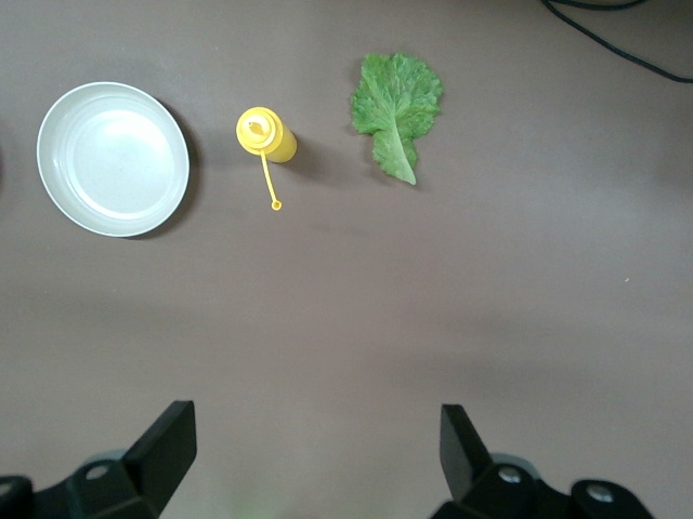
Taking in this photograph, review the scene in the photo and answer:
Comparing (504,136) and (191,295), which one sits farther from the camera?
(191,295)

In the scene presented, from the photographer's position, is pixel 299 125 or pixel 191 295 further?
pixel 191 295

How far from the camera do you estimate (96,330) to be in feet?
2.008

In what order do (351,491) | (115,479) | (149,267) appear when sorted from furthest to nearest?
(351,491), (149,267), (115,479)

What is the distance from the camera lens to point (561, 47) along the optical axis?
544mm

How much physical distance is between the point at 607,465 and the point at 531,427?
14.0cm

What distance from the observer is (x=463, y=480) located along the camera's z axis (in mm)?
118

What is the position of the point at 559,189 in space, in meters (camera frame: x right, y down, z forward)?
(0.289, -0.099, 0.575)

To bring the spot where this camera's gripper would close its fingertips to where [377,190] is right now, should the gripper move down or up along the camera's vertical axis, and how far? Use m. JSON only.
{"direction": "up", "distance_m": 0.157}

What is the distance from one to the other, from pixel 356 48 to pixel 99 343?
557mm

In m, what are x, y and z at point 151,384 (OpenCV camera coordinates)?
(-0.298, 0.185, 0.626)

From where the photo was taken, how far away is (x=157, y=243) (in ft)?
1.936

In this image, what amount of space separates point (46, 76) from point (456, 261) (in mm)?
608

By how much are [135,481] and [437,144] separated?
0.534 metres

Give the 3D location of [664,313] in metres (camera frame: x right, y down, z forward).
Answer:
(0.458, 0.075, 0.603)

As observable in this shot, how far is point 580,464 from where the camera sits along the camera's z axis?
64.4 centimetres

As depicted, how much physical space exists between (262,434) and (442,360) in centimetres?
29.6

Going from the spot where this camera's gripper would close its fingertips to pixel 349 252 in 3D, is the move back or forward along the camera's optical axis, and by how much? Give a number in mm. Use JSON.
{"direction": "forward", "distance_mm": 427}

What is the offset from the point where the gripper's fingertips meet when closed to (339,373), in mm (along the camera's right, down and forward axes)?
(-4, 107, 457)

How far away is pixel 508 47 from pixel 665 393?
0.555 m

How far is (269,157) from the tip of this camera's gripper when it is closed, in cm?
36.2

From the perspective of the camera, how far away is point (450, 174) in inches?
22.54

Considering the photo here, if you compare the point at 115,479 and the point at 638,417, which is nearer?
the point at 115,479

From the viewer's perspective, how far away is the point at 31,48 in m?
0.546

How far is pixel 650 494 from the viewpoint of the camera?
65.2 centimetres

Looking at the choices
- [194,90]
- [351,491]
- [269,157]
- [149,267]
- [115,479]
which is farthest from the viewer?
[351,491]

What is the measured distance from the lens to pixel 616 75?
549 mm
